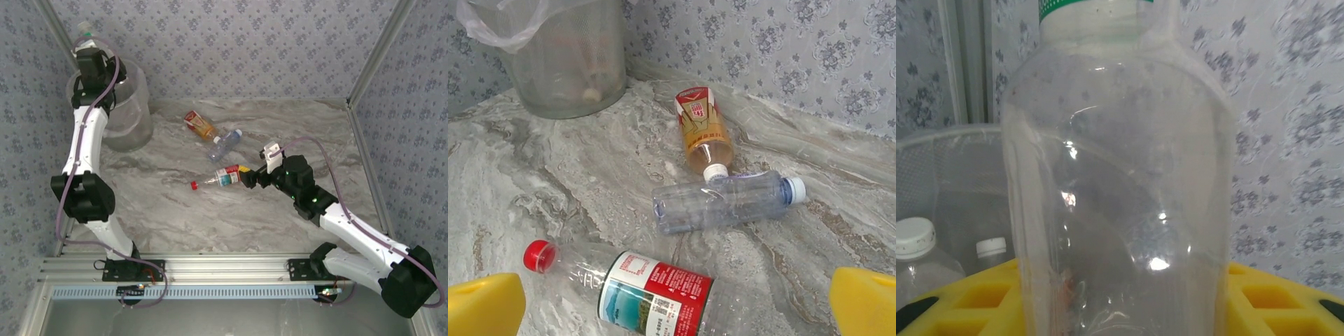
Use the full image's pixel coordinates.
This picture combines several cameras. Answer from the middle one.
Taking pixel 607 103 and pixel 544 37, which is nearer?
pixel 544 37

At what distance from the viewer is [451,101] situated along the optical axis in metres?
0.648

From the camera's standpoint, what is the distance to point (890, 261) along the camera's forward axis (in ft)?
1.105

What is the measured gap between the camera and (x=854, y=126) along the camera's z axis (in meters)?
0.534

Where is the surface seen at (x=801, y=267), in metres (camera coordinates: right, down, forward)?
(0.141, 0.109, 0.337)

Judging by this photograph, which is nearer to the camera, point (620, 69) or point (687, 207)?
point (687, 207)

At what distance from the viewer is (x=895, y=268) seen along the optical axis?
0.331 metres

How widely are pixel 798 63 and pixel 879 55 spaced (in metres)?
0.122

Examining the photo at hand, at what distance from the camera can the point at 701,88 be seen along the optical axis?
19.59 inches

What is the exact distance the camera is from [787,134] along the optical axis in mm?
507

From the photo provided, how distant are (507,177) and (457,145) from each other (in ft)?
0.479

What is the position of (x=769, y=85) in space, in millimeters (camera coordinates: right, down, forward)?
(187, -158, 595)

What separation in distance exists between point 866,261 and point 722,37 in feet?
1.498

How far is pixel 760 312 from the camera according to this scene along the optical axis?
305 mm

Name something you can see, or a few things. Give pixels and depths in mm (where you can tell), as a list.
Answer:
- clear bag liner [505,15]
- blue-capped bottle [725,202]: 353 mm
- red-capped bottle [649,298]: 262 mm
- amber bottle [702,131]: 418 mm

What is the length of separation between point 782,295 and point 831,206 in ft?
0.478

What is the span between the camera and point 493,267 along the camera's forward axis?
1.166ft
